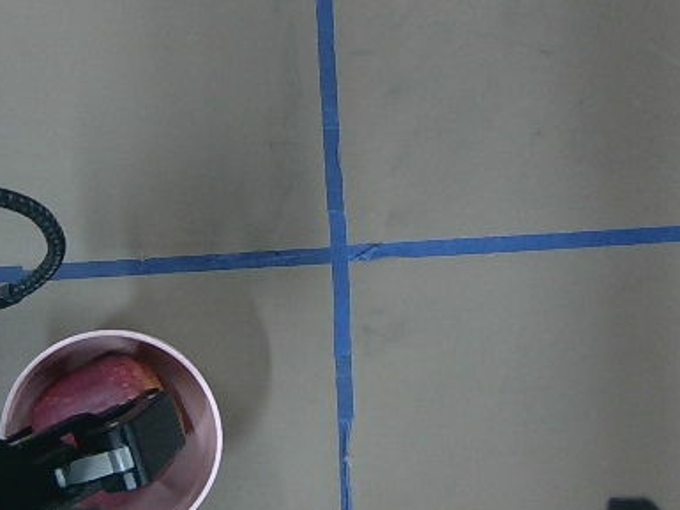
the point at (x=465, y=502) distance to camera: 20.3 in
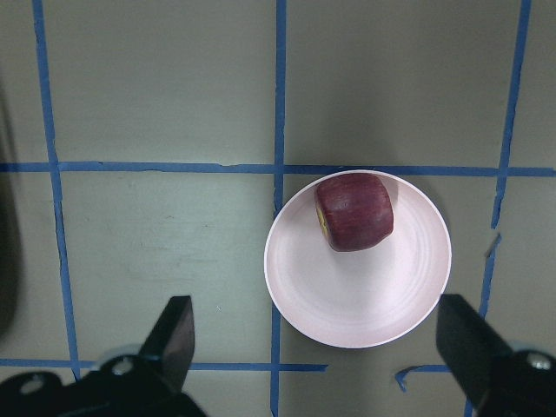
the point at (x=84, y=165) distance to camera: 17.0 in
